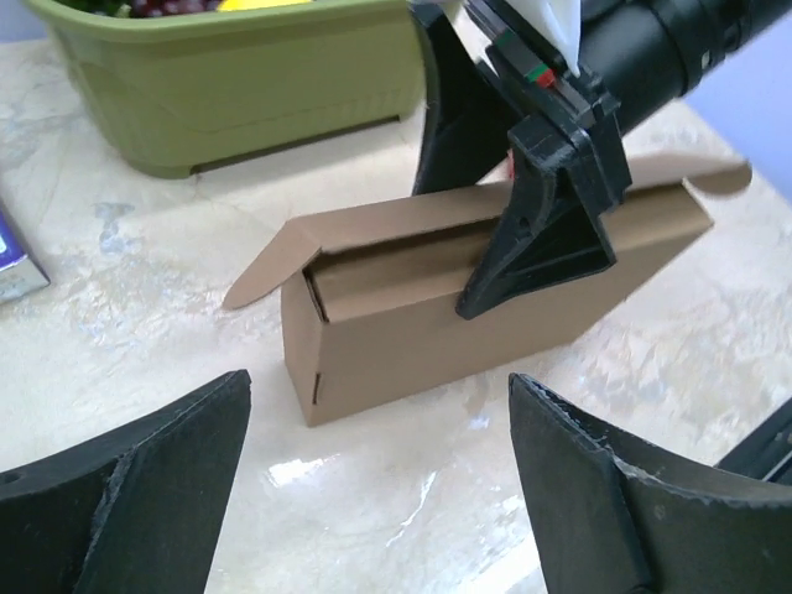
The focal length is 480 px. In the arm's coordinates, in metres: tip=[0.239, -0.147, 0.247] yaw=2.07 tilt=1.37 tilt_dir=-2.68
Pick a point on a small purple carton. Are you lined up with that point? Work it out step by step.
Small purple carton: pixel (22, 277)
Going straight down, the gripper lands at: (328, 494)
Gap right in the picture ≈ -0.238 m
Gap up in the picture ≈ 0.139 m
Picture right, in the arm's axes = (cos(yaw), sin(yaw)) = (cos(2.07), sin(2.07)) = (-0.479, 0.878)
Picture up, in the arm's axes = (-sin(yaw), cos(yaw)) = (-0.878, -0.479)
Move = gap right × picture right + gap up × picture up = -0.238 × (-0.479, 0.878) + 0.139 × (-0.878, -0.479) = (-0.008, -0.276) m
New position = tip + move = (0.239, -0.147) + (-0.008, -0.276) = (0.231, -0.423) m
Distance to move = √((-0.008)² + (-0.276)²) = 0.276 m
Lined up (within 0.02 m)? 0.276 ≥ 0.02, so no
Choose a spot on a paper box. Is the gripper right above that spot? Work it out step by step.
Paper box: pixel (373, 277)
Going straight down, the gripper lands at: (328, 494)
Gap right in the picture ≈ 0.004 m
Gap up in the picture ≈ 0.073 m
Picture right, in the arm's axes = (cos(yaw), sin(yaw)) = (cos(2.07), sin(2.07)) = (-0.479, 0.878)
Picture up, in the arm's axes = (-sin(yaw), cos(yaw)) = (-0.878, -0.479)
Move = gap right × picture right + gap up × picture up = 0.004 × (-0.479, 0.878) + 0.073 × (-0.878, -0.479) = (-0.066, -0.031) m
New position = tip + move = (0.239, -0.147) + (-0.066, -0.031) = (0.173, -0.178) m
Distance to move = √((-0.066)² + (-0.031)²) = 0.073 m
Lined up (within 0.02 m)? 0.073 ≥ 0.02, so no
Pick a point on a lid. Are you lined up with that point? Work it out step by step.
Lid: pixel (331, 232)
Going straight down, the gripper lands at: (328, 494)
Gap right in the picture ≈ -0.018 m
Gap up in the picture ≈ 0.070 m
Picture right, in the arm's axes = (cos(yaw), sin(yaw)) = (cos(2.07), sin(2.07)) = (-0.479, 0.878)
Picture up, in the arm's axes = (-sin(yaw), cos(yaw)) = (-0.878, -0.479)
Move = gap right × picture right + gap up × picture up = -0.018 × (-0.479, 0.878) + 0.070 × (-0.878, -0.479) = (-0.053, -0.049) m
New position = tip + move = (0.239, -0.147) + (-0.053, -0.049) = (0.186, -0.196) m
Distance to move = √((-0.053)² + (-0.049)²) = 0.072 m
Lined up (within 0.02 m)? 0.072 ≥ 0.02, so no
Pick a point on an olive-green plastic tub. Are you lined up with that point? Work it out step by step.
Olive-green plastic tub: pixel (191, 92)
Going straight down, the gripper lands at: (328, 494)
Gap right in the picture ≈ -0.132 m
Gap up in the picture ≈ 0.267 m
Picture right, in the arm's axes = (cos(yaw), sin(yaw)) = (cos(2.07), sin(2.07)) = (-0.479, 0.878)
Picture up, in the arm's axes = (-sin(yaw), cos(yaw)) = (-0.878, -0.479)
Move = gap right × picture right + gap up × picture up = -0.132 × (-0.479, 0.878) + 0.267 × (-0.878, -0.479) = (-0.171, -0.244) m
New position = tip + move = (0.239, -0.147) + (-0.171, -0.244) = (0.068, -0.391) m
Distance to move = √((-0.171)² + (-0.244)²) = 0.298 m
Lined up (within 0.02 m)? 0.298 ≥ 0.02, so no
